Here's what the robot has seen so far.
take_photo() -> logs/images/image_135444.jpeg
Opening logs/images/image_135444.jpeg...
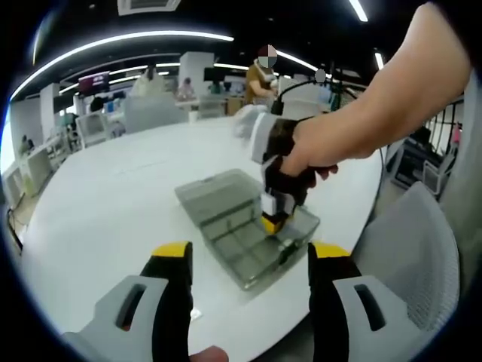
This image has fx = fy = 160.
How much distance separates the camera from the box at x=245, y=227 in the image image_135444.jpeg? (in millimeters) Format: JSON {"estimate_mm": 282}
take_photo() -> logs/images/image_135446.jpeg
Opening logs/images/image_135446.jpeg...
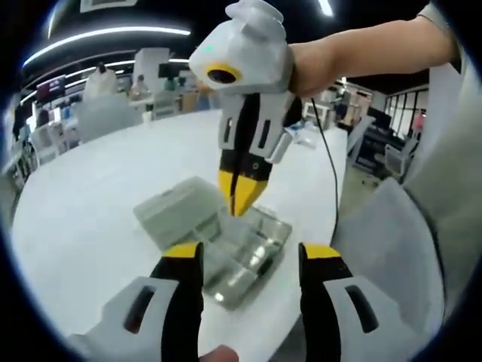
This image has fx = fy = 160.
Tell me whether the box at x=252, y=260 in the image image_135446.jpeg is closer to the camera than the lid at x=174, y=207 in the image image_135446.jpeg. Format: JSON {"estimate": true}
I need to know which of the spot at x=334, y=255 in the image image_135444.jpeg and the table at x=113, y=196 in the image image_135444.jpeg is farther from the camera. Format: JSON {"estimate": "table at x=113, y=196 in the image image_135444.jpeg"}
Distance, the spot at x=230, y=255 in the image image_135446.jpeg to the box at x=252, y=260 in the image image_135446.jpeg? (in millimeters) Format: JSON {"estimate_mm": 36}
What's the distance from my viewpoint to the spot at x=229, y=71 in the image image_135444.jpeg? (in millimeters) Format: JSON {"estimate_mm": 4010}
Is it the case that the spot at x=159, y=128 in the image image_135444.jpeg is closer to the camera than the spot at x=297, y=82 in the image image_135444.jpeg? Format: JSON {"estimate": true}
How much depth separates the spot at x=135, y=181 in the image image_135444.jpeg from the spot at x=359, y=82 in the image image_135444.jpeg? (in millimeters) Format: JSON {"estimate_mm": 3140}
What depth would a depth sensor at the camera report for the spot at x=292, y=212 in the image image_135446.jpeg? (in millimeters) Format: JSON {"estimate_mm": 341}
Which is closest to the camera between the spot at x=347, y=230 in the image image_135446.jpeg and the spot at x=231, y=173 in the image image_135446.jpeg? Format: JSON {"estimate": "spot at x=231, y=173 in the image image_135446.jpeg"}
